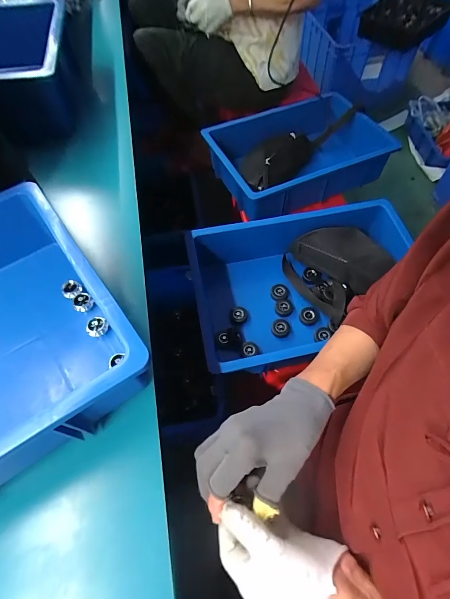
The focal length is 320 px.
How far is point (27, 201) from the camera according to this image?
1.377ft

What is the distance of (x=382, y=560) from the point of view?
0.860 feet

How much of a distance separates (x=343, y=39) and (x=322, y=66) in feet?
1.147

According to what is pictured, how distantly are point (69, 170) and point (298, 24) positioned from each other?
0.802 m

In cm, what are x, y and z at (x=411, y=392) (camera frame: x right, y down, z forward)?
(15.5, 7.8, 25.8)

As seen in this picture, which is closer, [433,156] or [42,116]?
[42,116]

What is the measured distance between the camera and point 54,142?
585 millimetres

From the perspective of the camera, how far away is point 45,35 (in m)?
0.602

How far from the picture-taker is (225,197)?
127.6 centimetres

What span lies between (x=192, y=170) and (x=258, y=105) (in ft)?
1.034

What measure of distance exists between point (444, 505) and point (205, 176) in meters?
1.162

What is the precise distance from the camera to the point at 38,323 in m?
0.426

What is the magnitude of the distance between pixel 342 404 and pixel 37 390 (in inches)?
13.85

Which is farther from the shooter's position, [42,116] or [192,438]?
[192,438]

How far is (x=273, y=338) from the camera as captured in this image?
660 mm

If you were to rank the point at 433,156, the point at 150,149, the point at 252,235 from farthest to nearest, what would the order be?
the point at 433,156 > the point at 150,149 > the point at 252,235

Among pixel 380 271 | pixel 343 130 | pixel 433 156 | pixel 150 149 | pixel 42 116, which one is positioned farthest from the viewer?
pixel 433 156

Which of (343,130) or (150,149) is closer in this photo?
(343,130)

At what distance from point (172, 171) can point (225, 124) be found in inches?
13.90

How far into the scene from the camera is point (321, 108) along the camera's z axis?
956mm

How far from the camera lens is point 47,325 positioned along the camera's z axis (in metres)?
0.421

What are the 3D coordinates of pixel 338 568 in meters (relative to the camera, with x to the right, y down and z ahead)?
(0.098, 0.232, 0.263)

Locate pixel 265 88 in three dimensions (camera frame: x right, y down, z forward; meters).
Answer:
(0.123, -0.629, 0.996)
